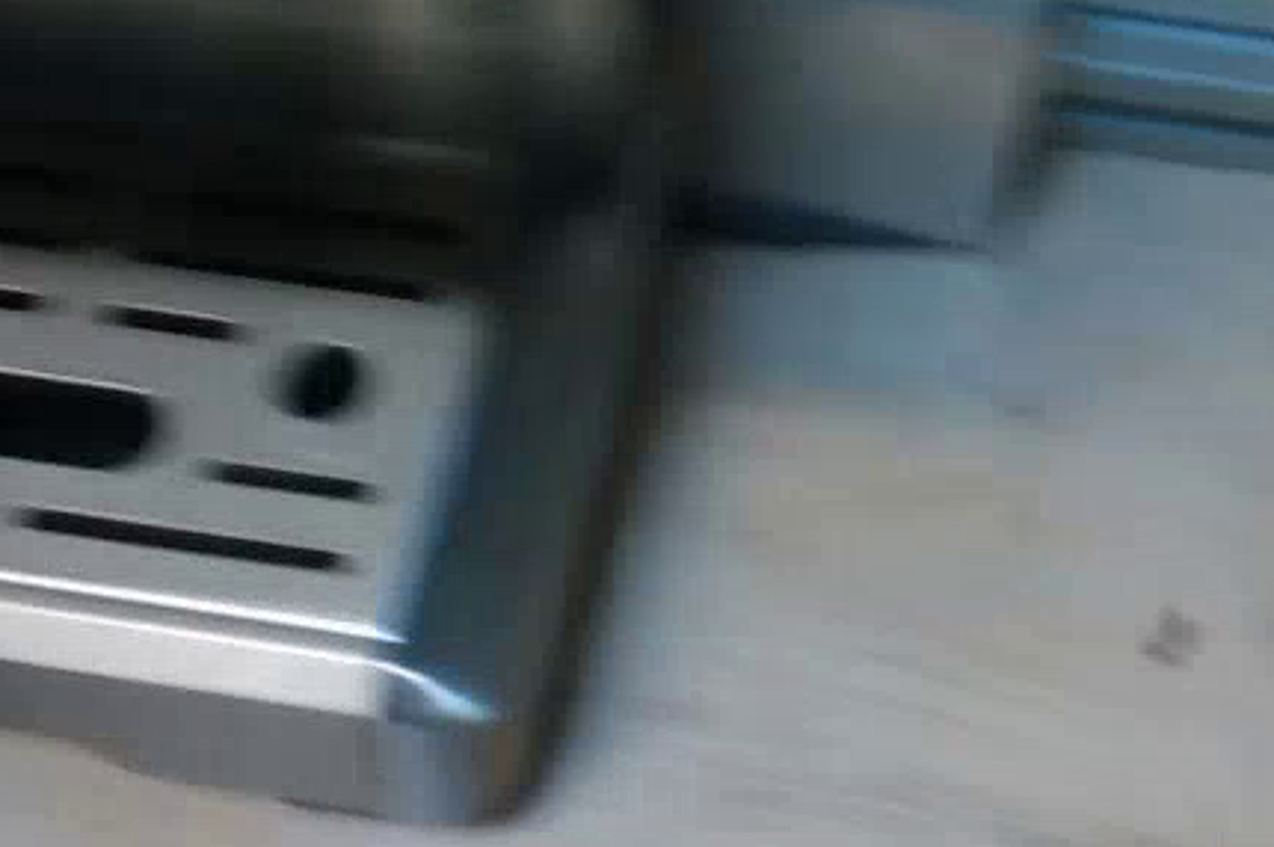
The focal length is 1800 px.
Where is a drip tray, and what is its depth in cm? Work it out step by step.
Location: (119, 504)
Edge pixels: (133, 761), (183, 270)
Apparent size = √((183 − 133)² + (761 − 270)²) = 494 px
Actual size ≈ 10.5 cm
Distance = focal length × actual size / apparent size = 1800 × 10.5 / 494 = 38.3 cm
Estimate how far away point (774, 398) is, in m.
0.435
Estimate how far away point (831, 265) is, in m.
0.450
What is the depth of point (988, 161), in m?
0.415
